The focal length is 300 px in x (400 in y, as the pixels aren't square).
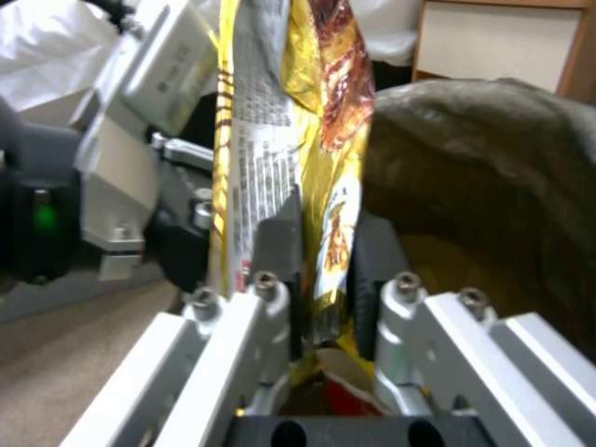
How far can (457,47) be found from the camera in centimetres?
81.4

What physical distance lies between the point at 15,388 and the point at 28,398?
46 millimetres

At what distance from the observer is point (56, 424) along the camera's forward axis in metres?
0.51

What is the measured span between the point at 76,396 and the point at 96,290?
0.646 feet

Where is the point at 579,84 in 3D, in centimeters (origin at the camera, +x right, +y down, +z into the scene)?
(64.9, -24.0, 69.3)

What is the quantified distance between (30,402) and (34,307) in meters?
0.16

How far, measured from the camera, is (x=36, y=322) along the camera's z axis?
2.174 ft

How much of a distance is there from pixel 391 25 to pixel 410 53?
0.368ft

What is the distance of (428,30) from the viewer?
0.86m

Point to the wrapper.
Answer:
[292, 174]

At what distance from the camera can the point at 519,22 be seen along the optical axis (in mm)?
691

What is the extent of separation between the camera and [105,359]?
59.0 cm

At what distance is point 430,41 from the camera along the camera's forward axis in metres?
0.87

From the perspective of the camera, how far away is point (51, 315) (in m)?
0.67

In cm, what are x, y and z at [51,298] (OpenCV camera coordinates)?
(-53.4, 12.3, 64.7)
